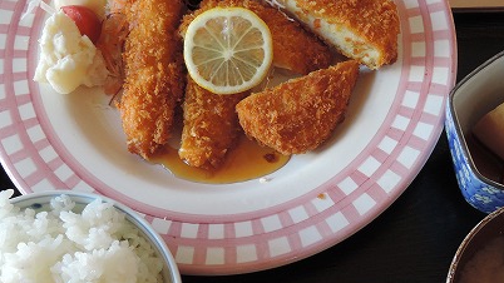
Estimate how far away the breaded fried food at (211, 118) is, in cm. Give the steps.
Endpoints: (215, 94), (202, 170)
True size: about 4.7 cm
Size in pixels = sqrt((215 - 202)^2 + (170 - 94)^2) = 77 px
Focal length: about 610 px
Depth = focal length * true size / size in pixels = 610 * 4.7 / 77 = 37.2 cm
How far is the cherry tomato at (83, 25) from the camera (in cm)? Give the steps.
Endpoints: (65, 6), (96, 43)
True size: about 3.2 cm
Size in pixels = sqrt((96 - 65)^2 + (43 - 6)^2) = 48 px
Depth = focal length * true size / size in pixels = 610 * 3.2 / 48 = 40.7 cm
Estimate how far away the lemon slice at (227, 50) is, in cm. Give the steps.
Endpoints: (183, 50), (273, 51)
True size: about 5.5 cm
Size in pixels = sqrt((273 - 183)^2 + (51 - 50)^2) = 90 px
Depth = focal length * true size / size in pixels = 610 * 5.5 / 90 = 37.3 cm
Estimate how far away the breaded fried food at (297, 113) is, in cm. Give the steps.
Endpoints: (237, 117), (359, 74)
True size: about 7.6 cm
Size in pixels = sqrt((359 - 237)^2 + (117 - 74)^2) = 129 px
Depth = focal length * true size / size in pixels = 610 * 7.6 / 129 = 35.9 cm
